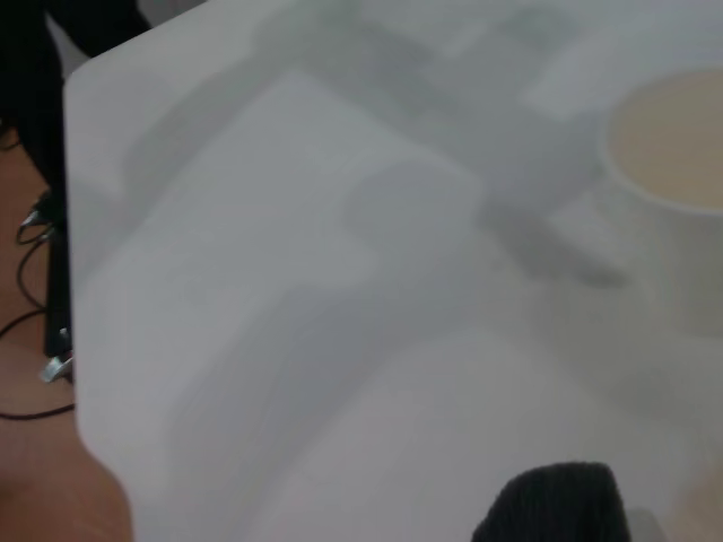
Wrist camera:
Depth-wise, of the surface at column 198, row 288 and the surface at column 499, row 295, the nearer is the surface at column 499, row 295.
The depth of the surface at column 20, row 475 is fifty-four inches.
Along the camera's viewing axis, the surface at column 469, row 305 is thirteen inches out.
